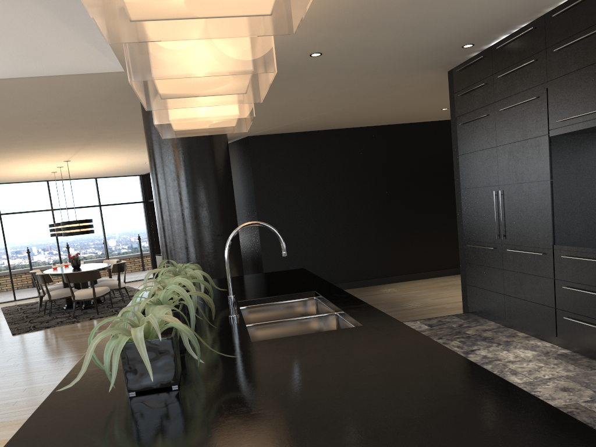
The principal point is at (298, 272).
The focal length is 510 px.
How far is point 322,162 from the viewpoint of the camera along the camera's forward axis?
8637 mm

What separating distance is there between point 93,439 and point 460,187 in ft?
15.8

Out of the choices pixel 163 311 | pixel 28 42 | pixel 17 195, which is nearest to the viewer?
pixel 163 311

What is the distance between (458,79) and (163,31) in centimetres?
426

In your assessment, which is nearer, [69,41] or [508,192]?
[69,41]

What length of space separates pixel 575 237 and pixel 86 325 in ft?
23.1

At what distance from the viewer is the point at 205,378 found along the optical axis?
1.50 m

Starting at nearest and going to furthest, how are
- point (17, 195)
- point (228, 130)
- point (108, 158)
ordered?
point (228, 130), point (108, 158), point (17, 195)

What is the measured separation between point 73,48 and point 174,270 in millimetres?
2536

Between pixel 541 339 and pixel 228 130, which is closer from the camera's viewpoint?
pixel 228 130

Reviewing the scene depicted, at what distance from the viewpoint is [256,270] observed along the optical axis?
8.86 metres

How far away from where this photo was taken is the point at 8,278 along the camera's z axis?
12.0 m

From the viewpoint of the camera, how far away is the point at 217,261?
15.7 ft

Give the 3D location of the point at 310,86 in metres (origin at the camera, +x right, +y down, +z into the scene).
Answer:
(0.13, -1.93, 5.32)

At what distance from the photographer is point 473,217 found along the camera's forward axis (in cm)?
510

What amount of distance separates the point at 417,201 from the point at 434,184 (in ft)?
1.39

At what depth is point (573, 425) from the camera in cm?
98

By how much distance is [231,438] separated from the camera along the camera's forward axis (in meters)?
1.08

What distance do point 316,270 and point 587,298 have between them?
5.45 m

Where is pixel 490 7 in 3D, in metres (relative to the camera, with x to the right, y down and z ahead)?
(1.31, -1.81, 3.51)

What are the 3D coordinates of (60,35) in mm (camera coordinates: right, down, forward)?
(-1844, -1842, 3995)

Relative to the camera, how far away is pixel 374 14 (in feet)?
11.2
